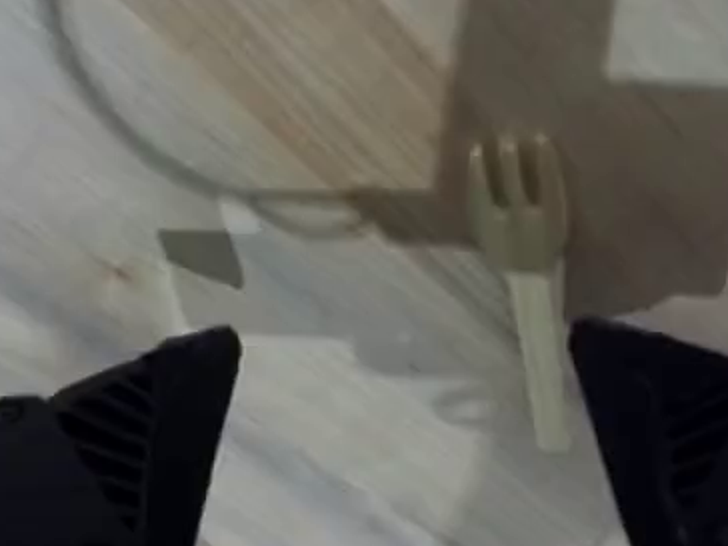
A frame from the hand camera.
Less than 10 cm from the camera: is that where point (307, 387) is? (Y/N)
N

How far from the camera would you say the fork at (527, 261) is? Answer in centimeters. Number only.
19.6

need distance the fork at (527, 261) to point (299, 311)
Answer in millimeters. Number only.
72

